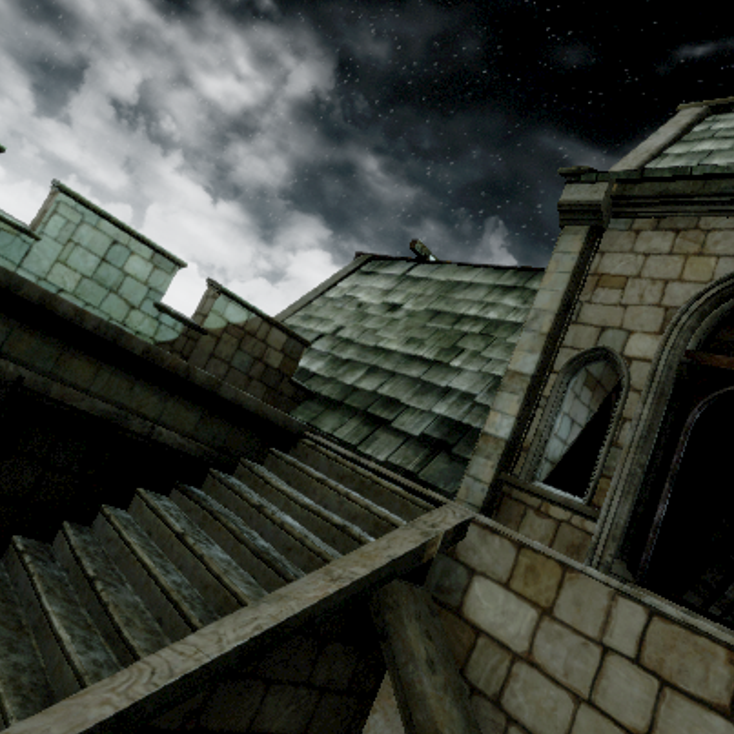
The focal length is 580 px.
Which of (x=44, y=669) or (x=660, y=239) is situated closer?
(x=44, y=669)

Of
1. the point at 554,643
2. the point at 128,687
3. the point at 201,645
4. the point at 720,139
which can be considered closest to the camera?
the point at 128,687

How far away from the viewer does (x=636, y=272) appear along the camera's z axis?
7723mm

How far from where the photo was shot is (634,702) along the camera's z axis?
13.5ft

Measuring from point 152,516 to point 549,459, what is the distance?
18.3ft

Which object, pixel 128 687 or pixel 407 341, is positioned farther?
pixel 407 341

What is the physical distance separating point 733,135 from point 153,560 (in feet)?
33.0

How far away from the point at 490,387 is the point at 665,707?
666 centimetres

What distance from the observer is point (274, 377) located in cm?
1125

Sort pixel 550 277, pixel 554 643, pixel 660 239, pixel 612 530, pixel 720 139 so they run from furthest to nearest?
pixel 720 139 → pixel 550 277 → pixel 660 239 → pixel 612 530 → pixel 554 643

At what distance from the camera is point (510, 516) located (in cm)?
751

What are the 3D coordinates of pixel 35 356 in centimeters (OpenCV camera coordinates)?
(-292, -10, 485)

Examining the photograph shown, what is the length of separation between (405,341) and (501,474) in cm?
531

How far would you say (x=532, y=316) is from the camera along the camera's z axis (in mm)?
8240

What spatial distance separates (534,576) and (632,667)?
786mm

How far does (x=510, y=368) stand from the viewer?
8132 millimetres

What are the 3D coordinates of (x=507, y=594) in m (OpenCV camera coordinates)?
(1.02, 1.67, 4.82)

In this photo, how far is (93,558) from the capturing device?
4915 mm

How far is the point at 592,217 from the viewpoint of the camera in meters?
8.17

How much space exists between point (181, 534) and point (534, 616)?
9.27 ft

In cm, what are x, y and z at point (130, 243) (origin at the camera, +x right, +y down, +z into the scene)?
(-380, -199, 877)

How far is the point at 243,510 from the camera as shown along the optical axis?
5.71m

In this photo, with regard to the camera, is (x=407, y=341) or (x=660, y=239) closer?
(x=660, y=239)
